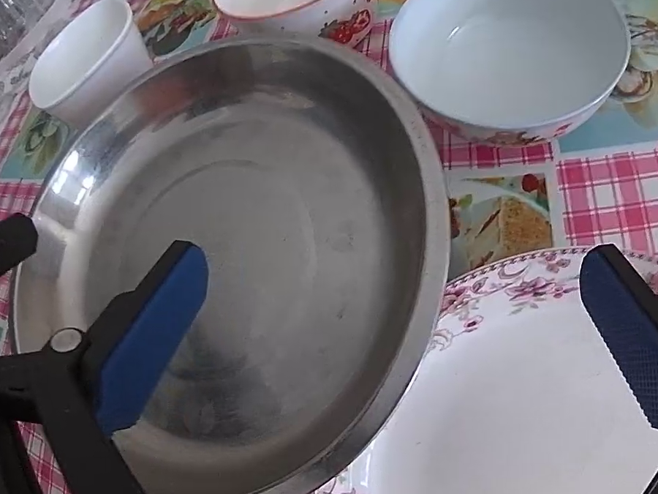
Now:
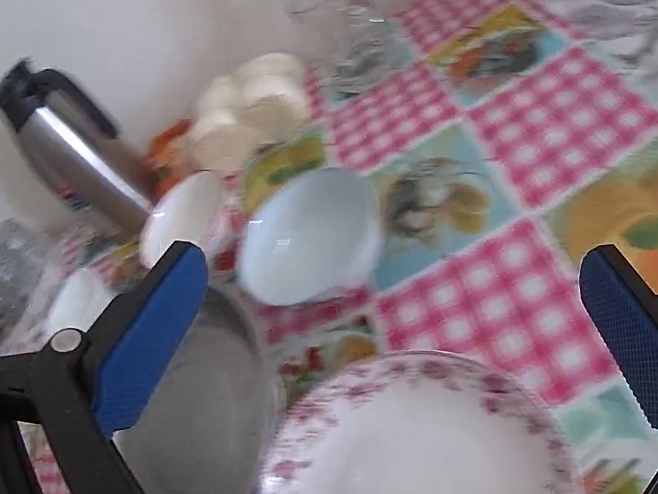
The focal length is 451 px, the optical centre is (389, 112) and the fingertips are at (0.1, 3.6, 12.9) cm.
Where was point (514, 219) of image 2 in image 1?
out of view
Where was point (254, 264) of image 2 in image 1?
[413, 45]
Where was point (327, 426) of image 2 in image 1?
[461, 330]
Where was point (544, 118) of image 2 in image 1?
out of view
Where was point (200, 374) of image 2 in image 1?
[272, 189]
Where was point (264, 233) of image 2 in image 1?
[429, 12]
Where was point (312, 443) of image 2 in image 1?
[431, 351]
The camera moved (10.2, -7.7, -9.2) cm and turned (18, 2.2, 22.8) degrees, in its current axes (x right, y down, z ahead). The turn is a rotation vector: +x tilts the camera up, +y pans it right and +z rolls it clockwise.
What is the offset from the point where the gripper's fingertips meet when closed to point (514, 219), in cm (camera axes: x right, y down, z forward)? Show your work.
In image 1: out of view, so can't triangulate
Estimated depth ≈ 29.2 cm
Right of the camera ≈ 8.5 cm
Down from the camera ≈ 7.2 cm
Offset = (right, down, depth) - fingertips = (8.5, 7.2, 29.2) - (0.1, 3.6, 12.9) = (8.4, 3.6, 16.3) cm
Between the fingers? no
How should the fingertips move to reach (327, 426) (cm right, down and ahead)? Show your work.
In image 1: (461, 330)
Lens distortion: too large to triangulate
Estimated depth ≈ 22.6 cm
Right of the camera ≈ -3.8 cm
Down from the camera ≈ 19.2 cm
Offset = (right, down, depth) - fingertips = (-3.8, 19.2, 22.6) - (0.1, 3.6, 12.9) = (-3.9, 15.6, 9.7) cm
Between the fingers? no
